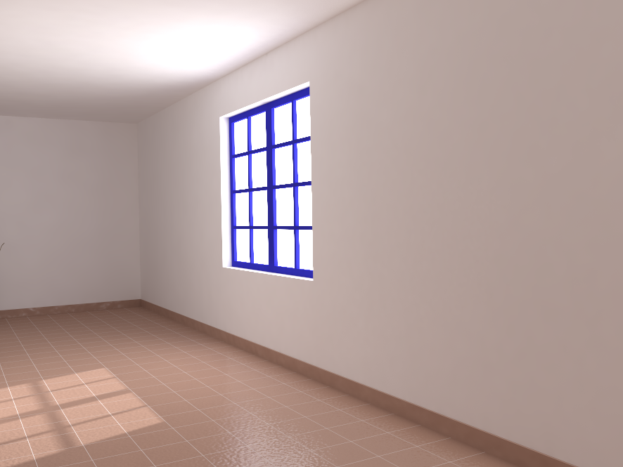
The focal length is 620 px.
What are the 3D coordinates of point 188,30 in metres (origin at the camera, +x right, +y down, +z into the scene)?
(-0.87, -1.43, 4.38)

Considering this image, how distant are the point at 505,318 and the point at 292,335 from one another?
215cm

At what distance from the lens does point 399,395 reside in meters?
3.64

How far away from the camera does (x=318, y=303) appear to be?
14.5 ft

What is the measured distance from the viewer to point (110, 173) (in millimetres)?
8344

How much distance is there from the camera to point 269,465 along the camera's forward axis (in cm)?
295

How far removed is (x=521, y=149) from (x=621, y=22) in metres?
0.66

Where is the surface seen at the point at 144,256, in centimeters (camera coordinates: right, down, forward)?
(-223, 31, 835)

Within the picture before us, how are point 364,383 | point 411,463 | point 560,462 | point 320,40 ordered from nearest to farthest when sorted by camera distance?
point 560,462, point 411,463, point 364,383, point 320,40

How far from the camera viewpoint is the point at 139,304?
28.1 feet

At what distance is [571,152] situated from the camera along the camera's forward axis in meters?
2.59

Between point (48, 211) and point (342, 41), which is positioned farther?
point (48, 211)

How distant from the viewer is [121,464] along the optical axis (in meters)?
2.99

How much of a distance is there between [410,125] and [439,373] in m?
1.37

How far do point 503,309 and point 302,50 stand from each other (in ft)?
8.25

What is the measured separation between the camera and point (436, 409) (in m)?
3.37

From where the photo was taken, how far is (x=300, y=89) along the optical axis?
4726 mm

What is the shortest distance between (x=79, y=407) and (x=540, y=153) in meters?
3.09

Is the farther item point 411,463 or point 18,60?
point 18,60

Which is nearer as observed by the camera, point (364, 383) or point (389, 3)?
point (389, 3)

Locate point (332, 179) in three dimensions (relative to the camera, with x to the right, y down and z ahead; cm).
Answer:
(14, -37, 422)

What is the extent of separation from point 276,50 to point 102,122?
13.9 ft

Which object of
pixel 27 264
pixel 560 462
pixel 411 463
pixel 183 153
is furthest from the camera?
pixel 27 264
